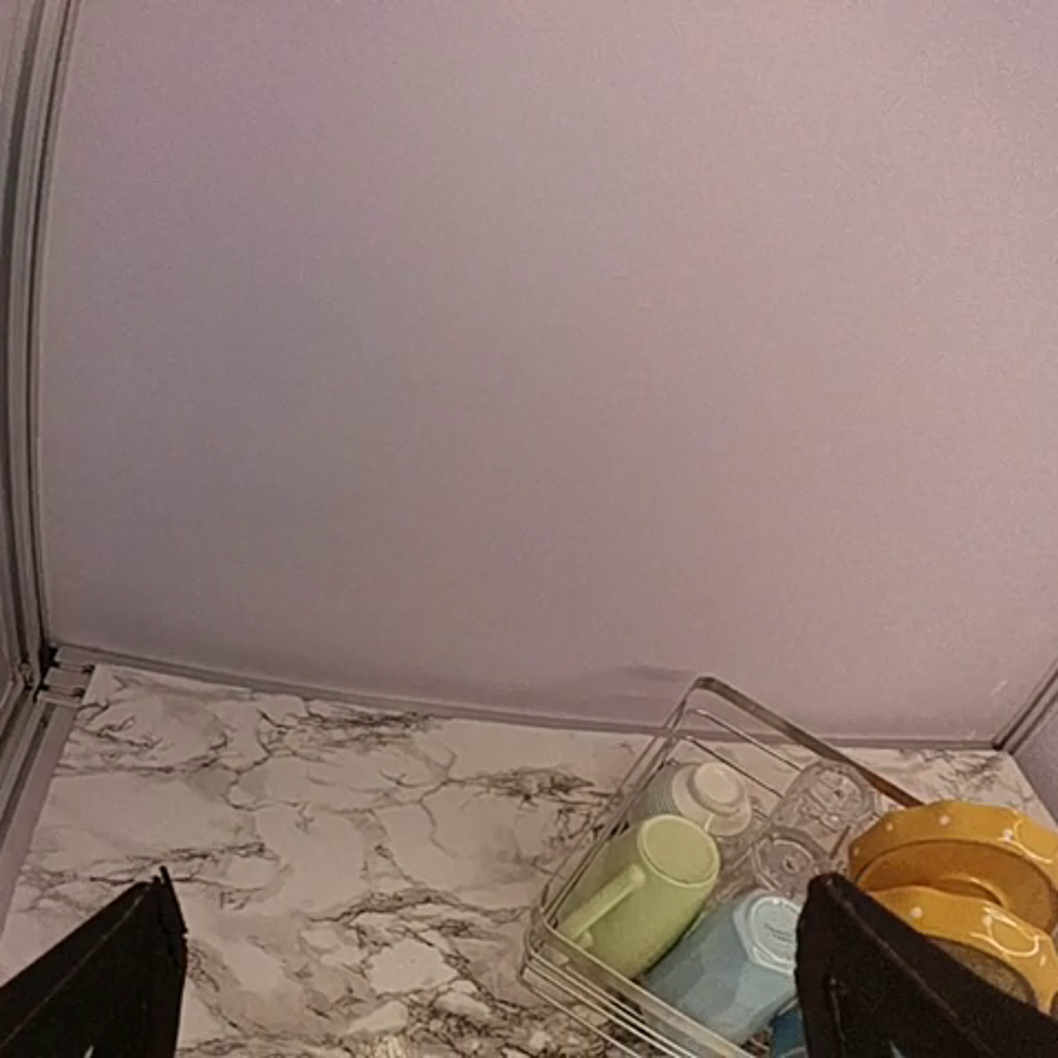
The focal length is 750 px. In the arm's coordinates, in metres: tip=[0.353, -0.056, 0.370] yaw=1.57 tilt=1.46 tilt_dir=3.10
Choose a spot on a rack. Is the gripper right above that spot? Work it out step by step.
Rack: pixel (616, 1019)
Going straight down, the gripper lands: below the image
Gap right in the image ≈ 0.195 m
Gap up in the image ≈ 0.142 m
Image right, in the arm's axes = (cos(yaw), sin(yaw)) = (cos(1.57), sin(1.57)) = (0.001, 1.000)
Image up, in the arm's axes = (-sin(yaw), cos(yaw)) = (-1.000, 0.001)
Move = gap right · image right + gap up · image up = 0.195 · (0.001, 1.000) + 0.142 · (-1.000, 0.001) = (-0.142, 0.195) m
Goal = tip + move = (0.353, -0.056) + (-0.142, 0.195) = (0.211, 0.139) m
Distance to move = √((-0.142)² + 0.195²) = 0.241 m
Lined up (within 0.02 m)? 0.241 ≥ 0.02, so no
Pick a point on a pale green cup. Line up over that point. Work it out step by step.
Pale green cup: pixel (635, 898)
Going straight down, the gripper lands: below the image
Gap right in the image ≈ 0.169 m
Gap up in the image ≈ 0.181 m
Image right, in the arm's axes = (cos(yaw), sin(yaw)) = (cos(1.57), sin(1.57)) = (0.001, 1.000)
Image up, in the arm's axes = (-sin(yaw), cos(yaw)) = (-1.000, 0.001)
Move = gap right · image right + gap up · image up = 0.169 · (0.001, 1.000) + 0.181 · (-1.000, 0.001) = (-0.181, 0.169) m
Goal = tip + move = (0.353, -0.056) + (-0.181, 0.169) = (0.172, 0.113) m
Distance to move = √((-0.181)² + 0.169²) = 0.248 m
Already lined up (within 0.02 m)? 0.248 ≥ 0.02, so no
